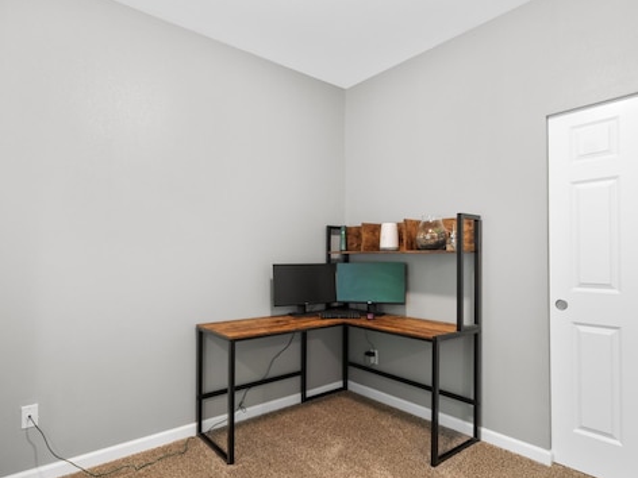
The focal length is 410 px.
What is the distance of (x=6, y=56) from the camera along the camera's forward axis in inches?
81.3

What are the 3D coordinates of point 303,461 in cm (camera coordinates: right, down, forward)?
(-9, 130, 233)

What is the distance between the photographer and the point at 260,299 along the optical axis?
3026 millimetres

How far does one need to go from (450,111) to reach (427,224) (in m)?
0.82

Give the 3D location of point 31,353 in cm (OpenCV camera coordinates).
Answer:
(-150, 60, 208)

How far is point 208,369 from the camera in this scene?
2740 mm

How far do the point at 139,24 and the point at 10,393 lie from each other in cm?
221

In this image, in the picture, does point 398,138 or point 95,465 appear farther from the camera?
point 398,138

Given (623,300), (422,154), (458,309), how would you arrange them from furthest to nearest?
1. (422,154)
2. (458,309)
3. (623,300)

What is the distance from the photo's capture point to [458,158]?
2.79 metres

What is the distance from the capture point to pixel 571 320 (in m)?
2.28

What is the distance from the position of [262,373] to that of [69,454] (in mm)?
1277

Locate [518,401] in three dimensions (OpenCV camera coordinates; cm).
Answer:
(121, 99, 245)

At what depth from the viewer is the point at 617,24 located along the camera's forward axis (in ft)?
6.97

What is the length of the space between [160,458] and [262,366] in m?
0.91

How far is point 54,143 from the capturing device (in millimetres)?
2187

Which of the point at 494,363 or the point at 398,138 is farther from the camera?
the point at 398,138

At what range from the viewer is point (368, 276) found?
3.09 meters

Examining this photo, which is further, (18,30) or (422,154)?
(422,154)

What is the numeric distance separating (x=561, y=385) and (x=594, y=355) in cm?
25

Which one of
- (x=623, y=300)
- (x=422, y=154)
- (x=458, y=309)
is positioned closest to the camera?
(x=623, y=300)

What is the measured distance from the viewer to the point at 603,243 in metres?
2.17

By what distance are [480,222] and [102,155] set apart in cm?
235
